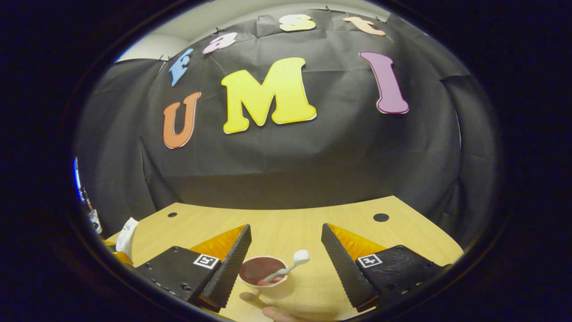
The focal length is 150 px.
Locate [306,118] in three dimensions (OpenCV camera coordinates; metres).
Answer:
(0.065, -0.177, 0.449)

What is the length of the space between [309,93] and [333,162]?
0.28 meters

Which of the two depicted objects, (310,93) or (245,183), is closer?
(310,93)

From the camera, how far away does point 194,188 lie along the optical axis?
57.1 cm

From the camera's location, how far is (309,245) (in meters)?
0.32

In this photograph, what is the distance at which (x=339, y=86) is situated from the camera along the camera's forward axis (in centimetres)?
40.1

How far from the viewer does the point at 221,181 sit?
0.54m

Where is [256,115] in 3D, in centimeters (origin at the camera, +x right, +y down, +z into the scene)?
(-11.0, -20.5, 48.4)

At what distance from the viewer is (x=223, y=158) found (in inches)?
20.53

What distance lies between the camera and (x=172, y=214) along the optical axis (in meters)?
0.49

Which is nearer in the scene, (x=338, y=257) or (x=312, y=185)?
(x=338, y=257)

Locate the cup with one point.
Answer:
(263, 275)

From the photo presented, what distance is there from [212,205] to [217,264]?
0.63m

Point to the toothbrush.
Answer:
[288,267]

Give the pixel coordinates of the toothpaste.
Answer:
[127, 237]

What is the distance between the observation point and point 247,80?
18.42 inches

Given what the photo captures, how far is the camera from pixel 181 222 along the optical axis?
427 mm

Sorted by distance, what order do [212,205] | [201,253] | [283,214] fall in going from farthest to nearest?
[212,205]
[283,214]
[201,253]

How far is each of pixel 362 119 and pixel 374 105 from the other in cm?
7.6

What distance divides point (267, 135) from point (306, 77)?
29.0 cm
